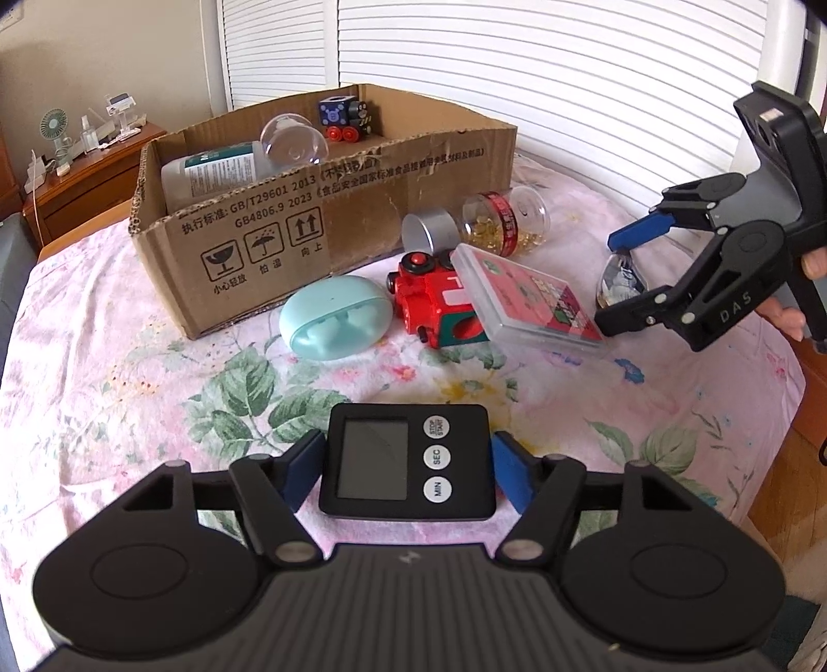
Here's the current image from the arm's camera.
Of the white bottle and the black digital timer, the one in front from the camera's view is the black digital timer.
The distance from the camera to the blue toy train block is thirty-six centimetres.
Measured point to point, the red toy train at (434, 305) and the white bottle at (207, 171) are twenty centimetres apart.
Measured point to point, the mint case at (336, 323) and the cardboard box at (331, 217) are six centimetres apart.
